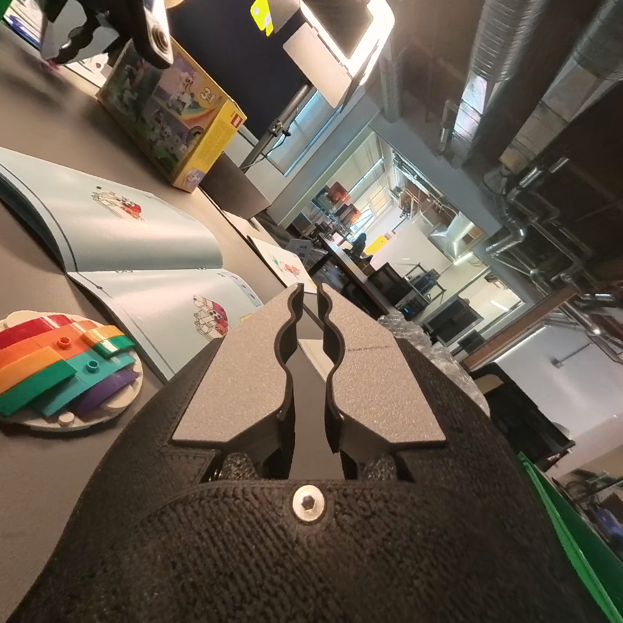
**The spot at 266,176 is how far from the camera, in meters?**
4.807 meters

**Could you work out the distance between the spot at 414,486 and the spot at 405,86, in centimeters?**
574.1 centimeters

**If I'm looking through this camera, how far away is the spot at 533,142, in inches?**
112.3 inches

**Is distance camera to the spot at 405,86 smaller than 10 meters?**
yes

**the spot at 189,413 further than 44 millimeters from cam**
yes

